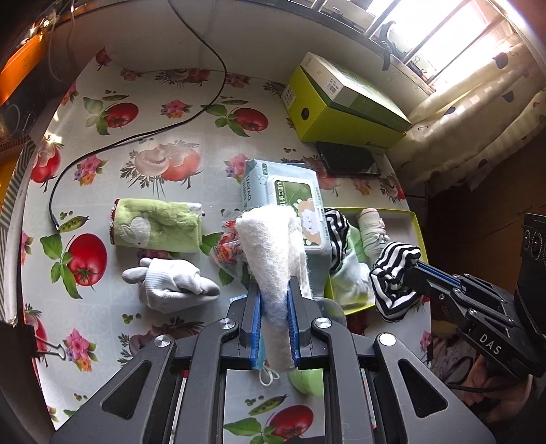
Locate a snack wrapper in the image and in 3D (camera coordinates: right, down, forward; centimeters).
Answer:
(227, 246), at (-4.9, 1.9, 23.0)

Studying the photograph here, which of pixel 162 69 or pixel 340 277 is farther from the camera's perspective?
pixel 162 69

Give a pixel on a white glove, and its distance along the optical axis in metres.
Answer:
(171, 289), 0.183 metres

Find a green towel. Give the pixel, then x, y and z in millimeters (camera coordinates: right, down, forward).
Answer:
(157,225), at (-128, -4, 211)

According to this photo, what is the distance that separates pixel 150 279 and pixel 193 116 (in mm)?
280

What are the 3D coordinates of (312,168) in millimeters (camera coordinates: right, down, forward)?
(75, -110, 365)

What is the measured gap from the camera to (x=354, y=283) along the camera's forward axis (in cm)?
26.3

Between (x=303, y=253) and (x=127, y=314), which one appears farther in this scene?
(x=127, y=314)

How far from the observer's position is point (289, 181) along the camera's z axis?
251 millimetres

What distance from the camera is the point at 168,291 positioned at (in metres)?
0.18

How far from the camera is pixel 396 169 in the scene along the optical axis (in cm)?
51.3

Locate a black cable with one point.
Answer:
(137, 137)

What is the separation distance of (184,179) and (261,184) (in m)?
0.12

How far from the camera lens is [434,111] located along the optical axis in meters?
0.38

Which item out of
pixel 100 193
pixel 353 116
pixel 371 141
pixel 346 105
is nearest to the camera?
pixel 100 193

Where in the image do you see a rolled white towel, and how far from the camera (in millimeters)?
(270, 246), 103 millimeters

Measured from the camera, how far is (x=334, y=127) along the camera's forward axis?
354 millimetres

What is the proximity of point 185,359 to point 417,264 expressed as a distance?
0.18 m

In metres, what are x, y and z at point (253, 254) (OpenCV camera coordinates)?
(-0.009, 0.013, 0.104)

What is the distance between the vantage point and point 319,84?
11.71 inches

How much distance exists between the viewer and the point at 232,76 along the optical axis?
1.233 feet

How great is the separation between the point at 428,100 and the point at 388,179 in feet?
0.93
